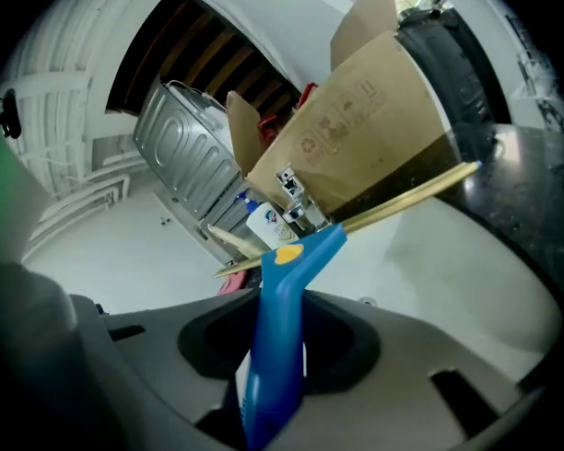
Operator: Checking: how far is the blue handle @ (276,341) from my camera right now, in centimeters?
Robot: About 7.7 centimeters from the camera.
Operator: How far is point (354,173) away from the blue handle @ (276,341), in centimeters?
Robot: approx 34.8 centimeters
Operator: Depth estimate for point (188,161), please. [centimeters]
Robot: Around 60.6 centimeters.
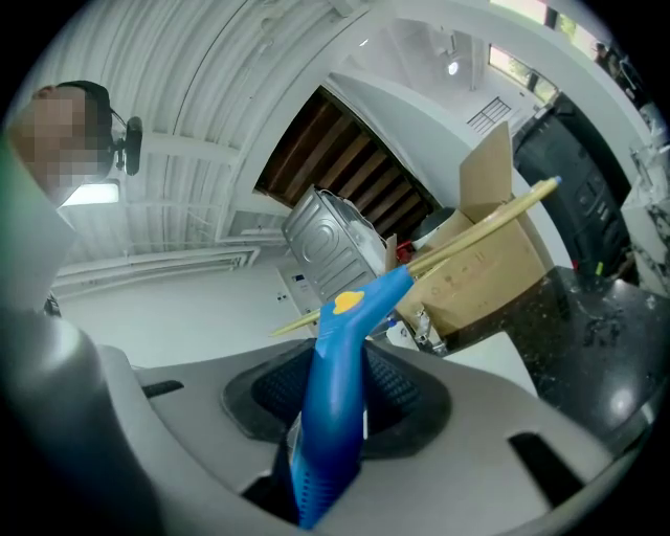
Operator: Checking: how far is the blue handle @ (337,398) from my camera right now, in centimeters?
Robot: About 7.6 centimeters from the camera.
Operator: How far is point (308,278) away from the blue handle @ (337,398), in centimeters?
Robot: approx 110.8 centimeters
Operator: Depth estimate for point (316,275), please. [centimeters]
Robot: Around 111.8 centimeters.
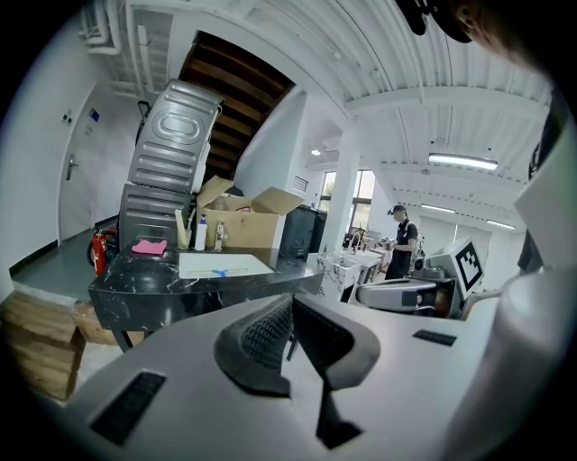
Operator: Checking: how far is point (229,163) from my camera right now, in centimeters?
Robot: About 228.5 centimeters from the camera.
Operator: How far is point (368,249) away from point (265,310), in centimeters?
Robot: approx 375.1 centimeters
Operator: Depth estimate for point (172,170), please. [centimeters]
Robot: Around 72.1 centimeters.
